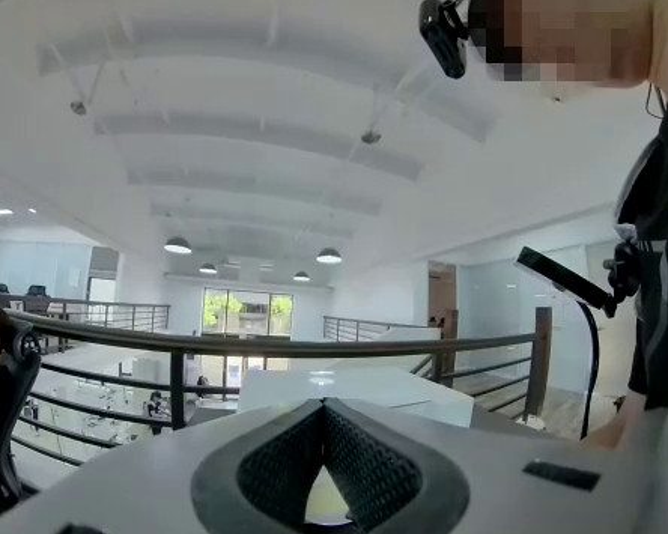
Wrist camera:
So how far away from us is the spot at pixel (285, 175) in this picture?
14.2 ft
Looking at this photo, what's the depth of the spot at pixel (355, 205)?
16.9 ft
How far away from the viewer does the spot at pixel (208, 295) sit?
21.3 ft
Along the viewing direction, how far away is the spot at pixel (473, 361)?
15.2 ft
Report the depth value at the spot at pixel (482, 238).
9.4 ft
